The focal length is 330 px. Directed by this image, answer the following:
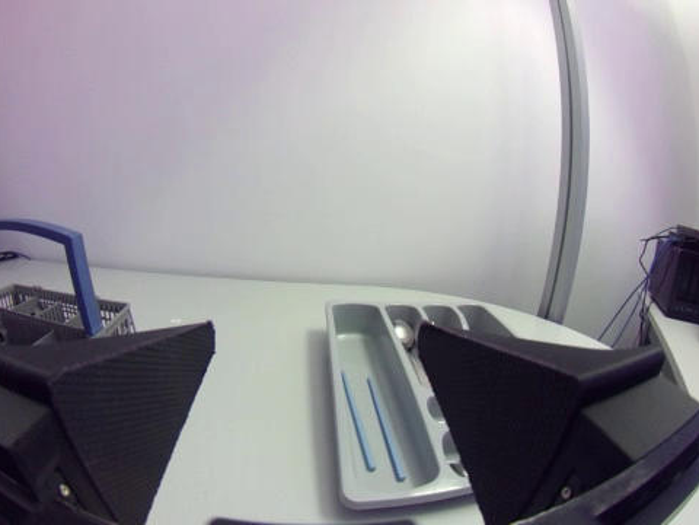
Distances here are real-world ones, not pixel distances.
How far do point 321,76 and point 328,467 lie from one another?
760 mm

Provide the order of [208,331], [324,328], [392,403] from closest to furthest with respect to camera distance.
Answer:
[208,331] < [392,403] < [324,328]

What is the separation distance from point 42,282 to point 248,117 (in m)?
0.673

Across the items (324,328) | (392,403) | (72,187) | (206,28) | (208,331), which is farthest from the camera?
(72,187)

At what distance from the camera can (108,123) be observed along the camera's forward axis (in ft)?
2.119

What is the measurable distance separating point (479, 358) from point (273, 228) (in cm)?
74.7

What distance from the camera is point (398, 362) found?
39.5 cm

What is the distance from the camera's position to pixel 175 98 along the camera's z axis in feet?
2.161

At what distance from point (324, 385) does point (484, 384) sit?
0.365 m

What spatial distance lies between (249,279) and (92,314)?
0.592m

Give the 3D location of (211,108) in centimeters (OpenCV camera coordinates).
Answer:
(-32.4, -36.7, 68.1)

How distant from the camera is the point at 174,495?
0.654ft

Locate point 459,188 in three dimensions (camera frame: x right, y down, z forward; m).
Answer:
(0.285, -0.185, 0.805)

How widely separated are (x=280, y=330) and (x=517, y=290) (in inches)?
27.81

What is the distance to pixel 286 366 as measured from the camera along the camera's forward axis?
0.435 m

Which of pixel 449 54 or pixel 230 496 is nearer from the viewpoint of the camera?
pixel 230 496

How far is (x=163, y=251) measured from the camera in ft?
2.492

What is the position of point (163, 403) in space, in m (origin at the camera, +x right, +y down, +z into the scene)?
(-0.044, 0.035, 0.066)

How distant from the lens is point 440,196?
2.642 feet

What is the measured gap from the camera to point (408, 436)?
31.1cm

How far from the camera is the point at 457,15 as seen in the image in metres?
0.676

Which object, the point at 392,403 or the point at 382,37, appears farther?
the point at 382,37
